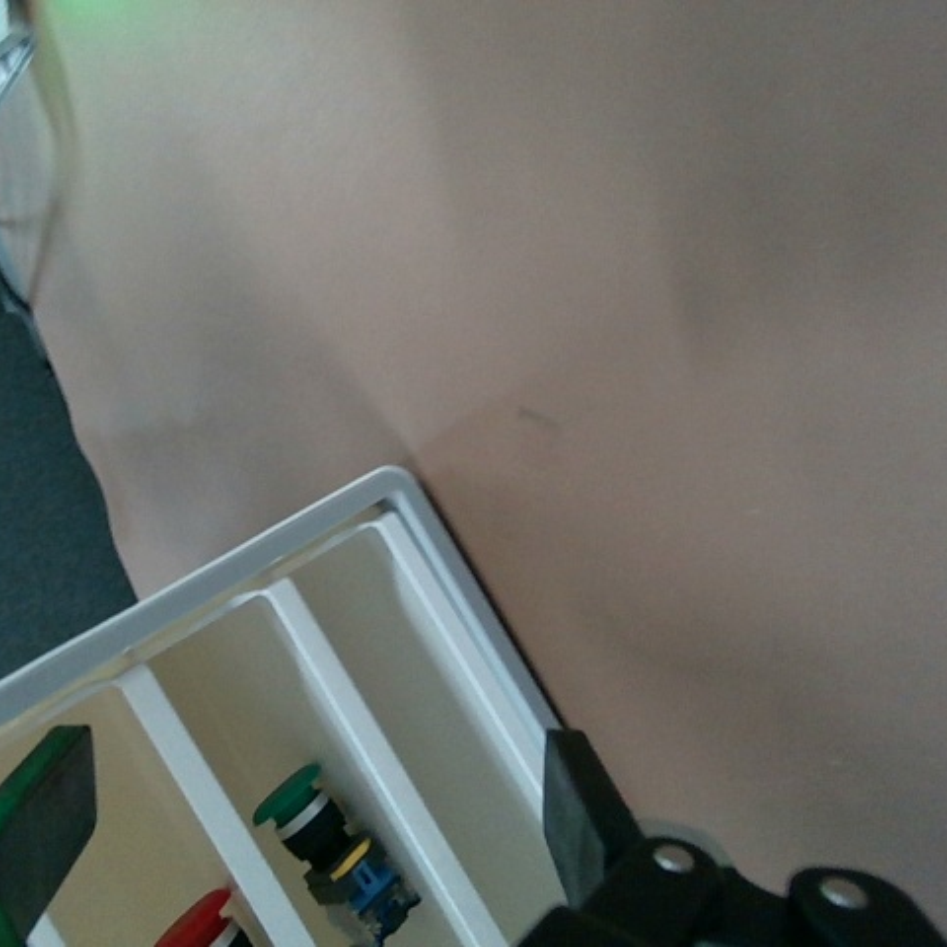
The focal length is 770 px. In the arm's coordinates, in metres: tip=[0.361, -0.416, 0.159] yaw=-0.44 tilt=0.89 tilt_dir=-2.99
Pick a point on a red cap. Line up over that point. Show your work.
Red cap: at (196, 920)
Spot straight below the gripper: (680, 481)
Offset right in the picture ≈ -0.084 m
Offset up in the picture ≈ -0.162 m
Picture right, in the arm's axes = (cos(yaw), sin(yaw)) = (cos(-0.44), sin(-0.44)) = (0.905, -0.426)
Picture up, in the arm's axes = (-sin(yaw), cos(yaw)) = (0.426, 0.905)
Move = offset right × picture right + offset up × picture up = -0.084 × (0.905, -0.426) + (-0.162) × (0.426, 0.905) = (-0.145, -0.111) m
Target = tip + move = (0.361, -0.416) + (-0.145, -0.111) = (0.216, -0.527) m
Distance to move = √((-0.145)² + (-0.111)²) = 0.183 m
Lined up before moving (within 0.02 m)? 0.183 ≥ 0.02, so no
